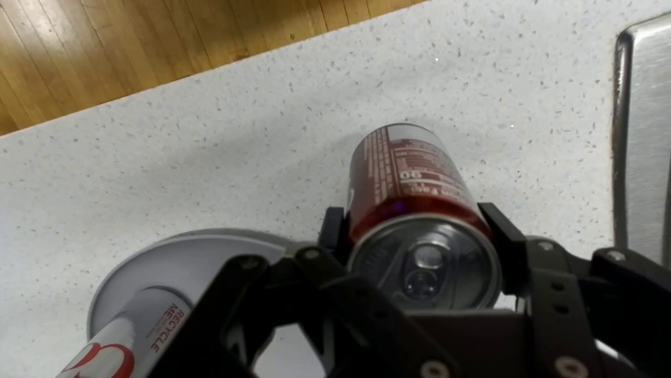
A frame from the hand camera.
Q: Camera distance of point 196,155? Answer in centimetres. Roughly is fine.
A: about 27 cm
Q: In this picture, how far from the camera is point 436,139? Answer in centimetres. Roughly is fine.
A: about 20 cm
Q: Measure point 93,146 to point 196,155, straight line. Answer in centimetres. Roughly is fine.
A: about 7 cm
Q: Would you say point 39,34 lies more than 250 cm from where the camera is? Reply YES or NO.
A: NO
